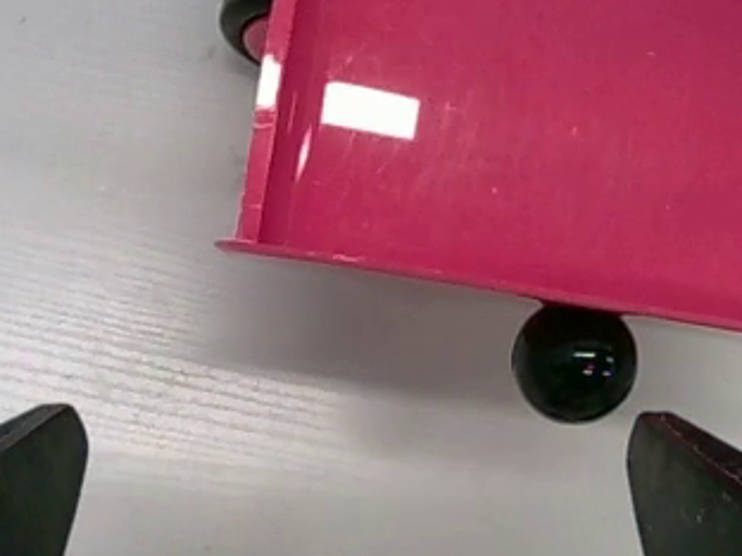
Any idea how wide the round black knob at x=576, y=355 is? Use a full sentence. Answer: The round black knob at x=576, y=355 has a width of 2.9 centimeters.
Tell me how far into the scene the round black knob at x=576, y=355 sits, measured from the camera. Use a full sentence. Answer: From the lens, the round black knob at x=576, y=355 is about 21.7 centimeters away.
